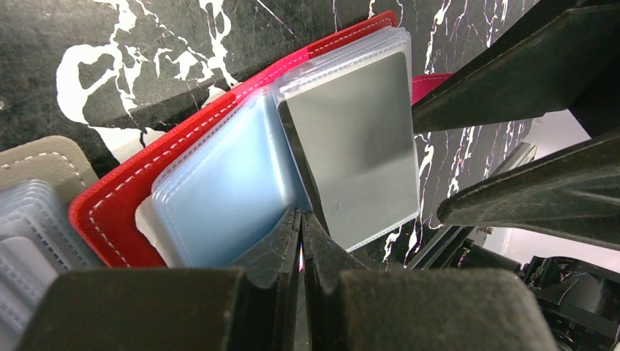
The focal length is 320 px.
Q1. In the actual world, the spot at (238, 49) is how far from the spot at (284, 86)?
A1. approx 2.0 centimetres

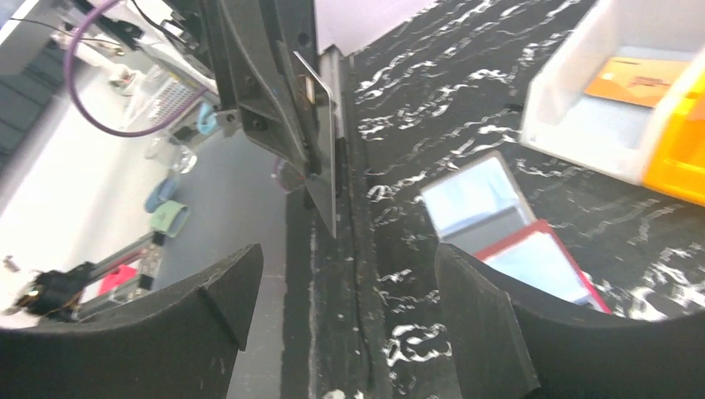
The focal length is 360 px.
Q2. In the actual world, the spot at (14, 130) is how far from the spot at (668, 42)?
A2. approx 275.6 centimetres

